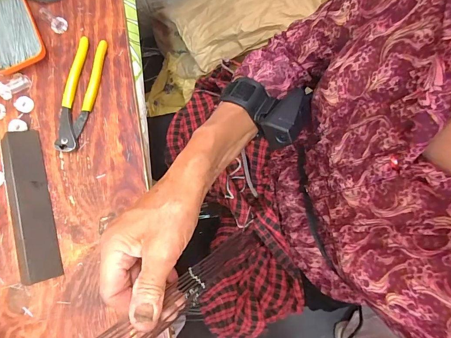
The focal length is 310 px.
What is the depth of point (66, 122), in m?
0.420
